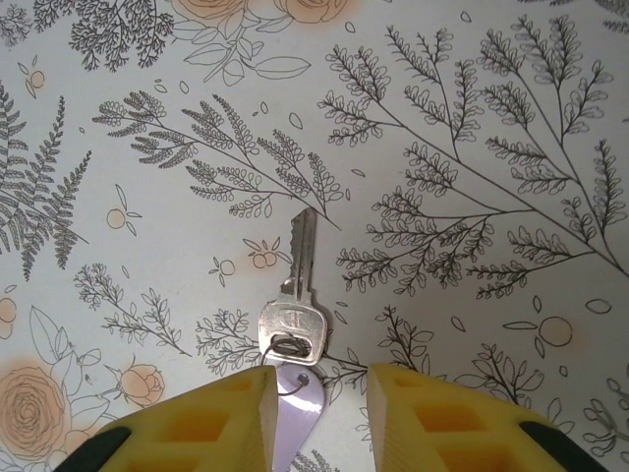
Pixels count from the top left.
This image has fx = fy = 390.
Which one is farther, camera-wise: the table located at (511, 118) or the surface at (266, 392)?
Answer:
table located at (511, 118)
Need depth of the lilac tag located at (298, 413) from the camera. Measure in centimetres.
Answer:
13.1
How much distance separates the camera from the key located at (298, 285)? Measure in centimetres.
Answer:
13.3
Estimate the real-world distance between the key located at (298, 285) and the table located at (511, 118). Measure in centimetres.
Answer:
8.7
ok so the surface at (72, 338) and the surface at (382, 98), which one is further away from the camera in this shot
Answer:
surface at (72, 338)
